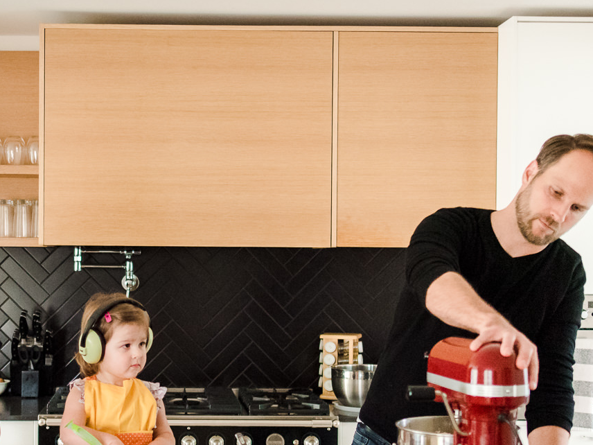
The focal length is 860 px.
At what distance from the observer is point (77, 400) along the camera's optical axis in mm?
2325

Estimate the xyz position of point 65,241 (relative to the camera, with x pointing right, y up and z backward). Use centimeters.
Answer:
(-93, -7, -336)

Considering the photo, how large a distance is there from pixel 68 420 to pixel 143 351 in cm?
30

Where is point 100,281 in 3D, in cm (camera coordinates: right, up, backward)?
(-89, -26, -380)

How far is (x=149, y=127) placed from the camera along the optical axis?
343 cm

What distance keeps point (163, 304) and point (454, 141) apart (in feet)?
4.66

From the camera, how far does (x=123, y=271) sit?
381 cm

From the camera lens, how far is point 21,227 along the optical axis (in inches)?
137

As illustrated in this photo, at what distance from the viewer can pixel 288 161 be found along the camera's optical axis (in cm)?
352

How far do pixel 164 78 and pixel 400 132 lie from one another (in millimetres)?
975

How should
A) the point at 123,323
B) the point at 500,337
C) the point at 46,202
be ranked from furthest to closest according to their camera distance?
the point at 46,202 > the point at 123,323 > the point at 500,337

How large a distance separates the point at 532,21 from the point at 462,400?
2.45 metres

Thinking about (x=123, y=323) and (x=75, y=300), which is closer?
(x=123, y=323)

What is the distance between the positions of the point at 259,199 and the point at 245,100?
401 millimetres

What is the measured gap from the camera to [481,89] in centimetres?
366

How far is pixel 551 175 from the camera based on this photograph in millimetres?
1979

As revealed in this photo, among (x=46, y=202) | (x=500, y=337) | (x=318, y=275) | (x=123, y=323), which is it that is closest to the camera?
(x=500, y=337)

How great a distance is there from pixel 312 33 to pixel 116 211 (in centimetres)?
106

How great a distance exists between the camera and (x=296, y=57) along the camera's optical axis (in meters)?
3.54

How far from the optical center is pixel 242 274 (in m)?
3.90

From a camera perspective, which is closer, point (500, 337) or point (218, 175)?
point (500, 337)

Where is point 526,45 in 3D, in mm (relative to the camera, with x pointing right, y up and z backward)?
(872, 678, -3550)
